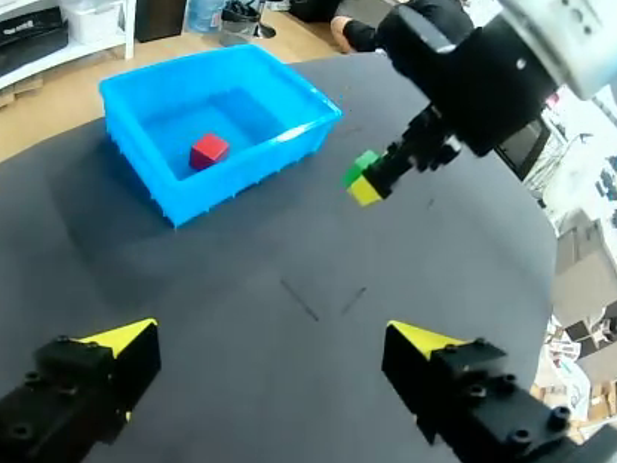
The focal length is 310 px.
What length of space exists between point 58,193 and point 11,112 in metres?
1.473

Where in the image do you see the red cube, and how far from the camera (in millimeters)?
(209, 150), 296 millimeters

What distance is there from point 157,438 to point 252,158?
0.818ft

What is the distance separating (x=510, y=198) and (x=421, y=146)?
1.874 ft

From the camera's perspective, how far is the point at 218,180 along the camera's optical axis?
0.263m

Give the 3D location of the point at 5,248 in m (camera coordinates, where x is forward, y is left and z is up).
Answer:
(0.186, 0.277, -0.022)

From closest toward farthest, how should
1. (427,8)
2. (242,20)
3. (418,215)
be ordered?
(418,215), (427,8), (242,20)

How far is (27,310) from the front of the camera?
174mm

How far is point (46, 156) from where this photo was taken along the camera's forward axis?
0.816 feet

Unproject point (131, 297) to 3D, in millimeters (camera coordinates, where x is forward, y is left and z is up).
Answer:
(226, 146, -58)

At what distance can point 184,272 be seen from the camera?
0.843 ft

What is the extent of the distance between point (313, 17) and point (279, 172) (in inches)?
111.54

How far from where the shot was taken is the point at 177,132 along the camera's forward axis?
326 mm

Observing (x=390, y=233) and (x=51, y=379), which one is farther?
(x=390, y=233)

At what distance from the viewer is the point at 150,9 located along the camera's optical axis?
1.339 meters

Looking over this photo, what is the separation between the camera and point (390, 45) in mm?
164

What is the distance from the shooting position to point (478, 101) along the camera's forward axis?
0.497 ft

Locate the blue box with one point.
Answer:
(160, 146)

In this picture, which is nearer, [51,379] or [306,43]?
[51,379]
